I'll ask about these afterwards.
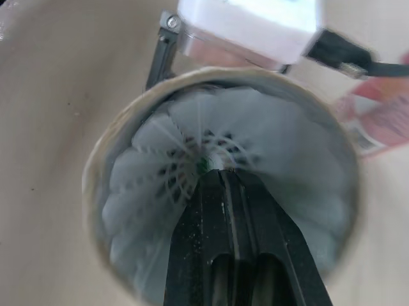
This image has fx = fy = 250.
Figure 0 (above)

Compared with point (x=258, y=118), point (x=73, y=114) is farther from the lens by 91 mm.
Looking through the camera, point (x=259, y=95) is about 84 mm away.
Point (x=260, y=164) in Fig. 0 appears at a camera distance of 98 mm.
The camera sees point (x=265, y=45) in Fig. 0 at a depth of 80 mm.
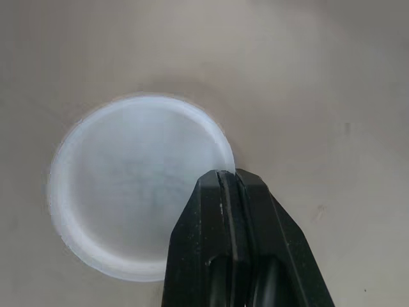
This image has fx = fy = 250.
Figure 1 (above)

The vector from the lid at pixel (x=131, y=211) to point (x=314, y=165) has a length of 77 mm.
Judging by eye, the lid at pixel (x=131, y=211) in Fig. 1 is 98 mm from the camera.
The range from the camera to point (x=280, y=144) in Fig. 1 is 104 mm.
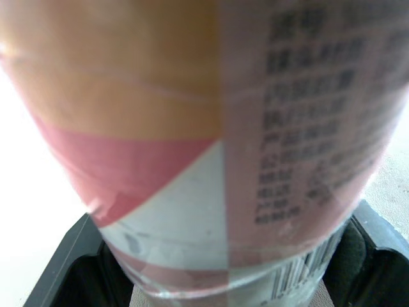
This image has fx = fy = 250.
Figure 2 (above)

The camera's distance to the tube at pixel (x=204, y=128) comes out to 35 mm.
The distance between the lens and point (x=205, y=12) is 34 mm.
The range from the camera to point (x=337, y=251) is 65 mm.
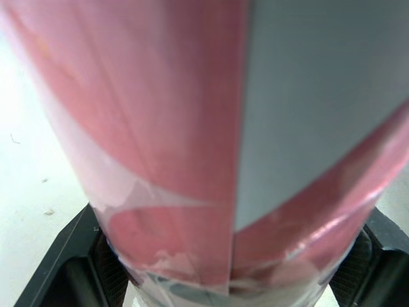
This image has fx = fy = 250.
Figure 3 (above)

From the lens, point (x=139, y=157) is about 53 mm away.
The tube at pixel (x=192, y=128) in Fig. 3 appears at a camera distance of 49 mm.
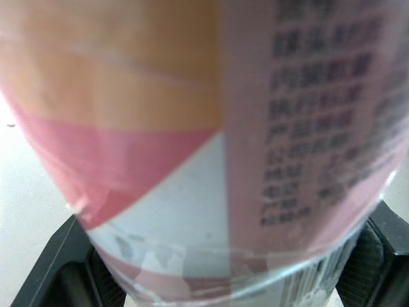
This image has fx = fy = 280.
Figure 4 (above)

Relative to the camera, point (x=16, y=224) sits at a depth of 129 mm.
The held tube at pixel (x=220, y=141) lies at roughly 48 mm from the camera.
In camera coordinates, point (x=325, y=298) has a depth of 73 mm.
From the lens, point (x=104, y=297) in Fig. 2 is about 66 mm away.
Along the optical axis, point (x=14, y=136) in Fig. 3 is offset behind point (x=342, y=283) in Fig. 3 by 78 mm.
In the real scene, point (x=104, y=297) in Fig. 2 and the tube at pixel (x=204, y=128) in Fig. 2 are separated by 58 mm, point to point.
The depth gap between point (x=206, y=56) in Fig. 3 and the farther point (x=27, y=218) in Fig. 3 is 84 mm.
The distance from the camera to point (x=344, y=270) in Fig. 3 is 70 mm.
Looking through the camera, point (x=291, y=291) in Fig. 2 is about 62 mm away.
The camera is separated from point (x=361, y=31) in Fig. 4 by 48 mm.
